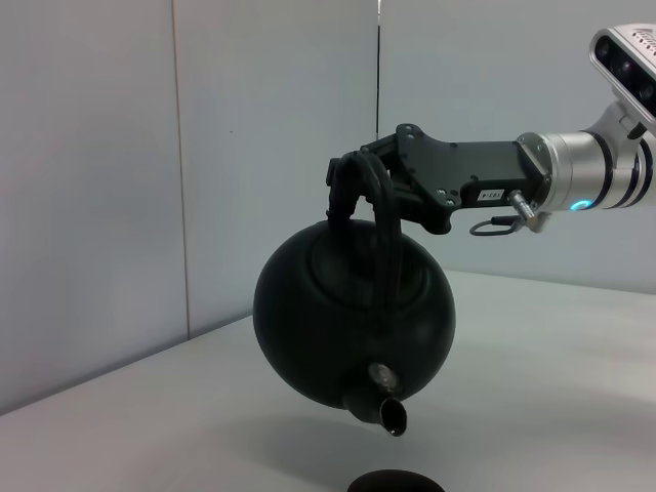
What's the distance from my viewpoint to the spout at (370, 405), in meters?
0.319 m
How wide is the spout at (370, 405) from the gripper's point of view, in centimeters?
1.8 cm
